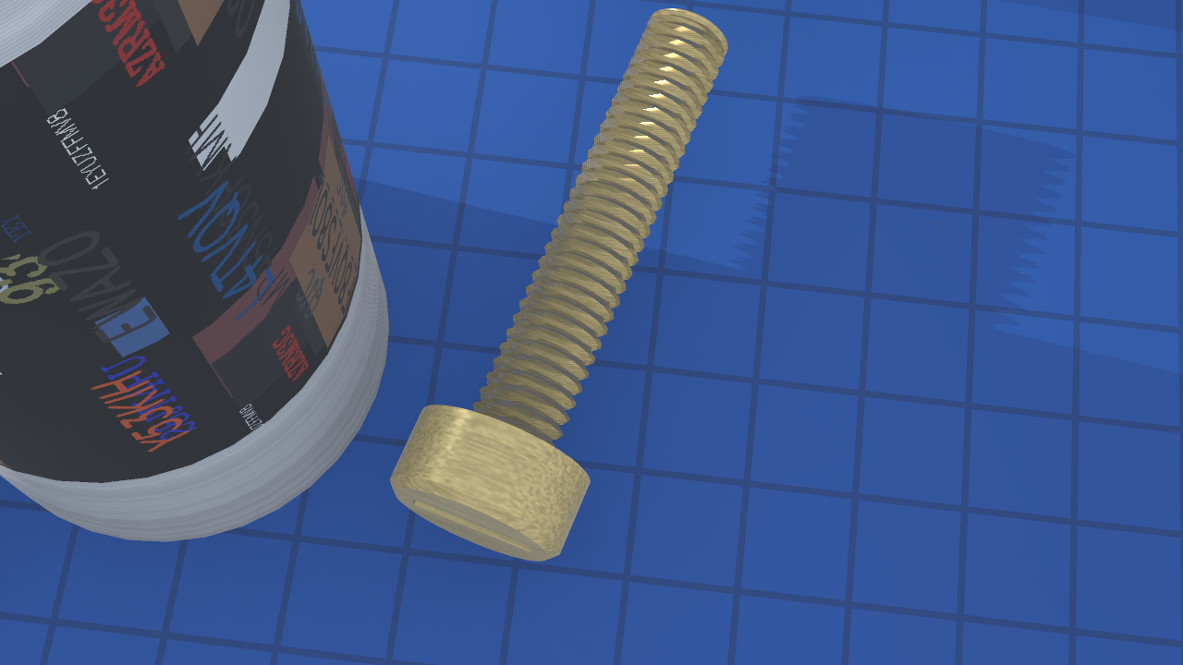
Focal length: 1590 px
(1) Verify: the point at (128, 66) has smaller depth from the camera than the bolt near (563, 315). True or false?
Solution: true
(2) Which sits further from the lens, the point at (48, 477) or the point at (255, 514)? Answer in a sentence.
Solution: That's the point at (255, 514).
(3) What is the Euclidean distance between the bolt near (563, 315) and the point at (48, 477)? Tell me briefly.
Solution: ~8.5 centimeters
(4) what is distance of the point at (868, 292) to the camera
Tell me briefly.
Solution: Around 29.1 centimeters.
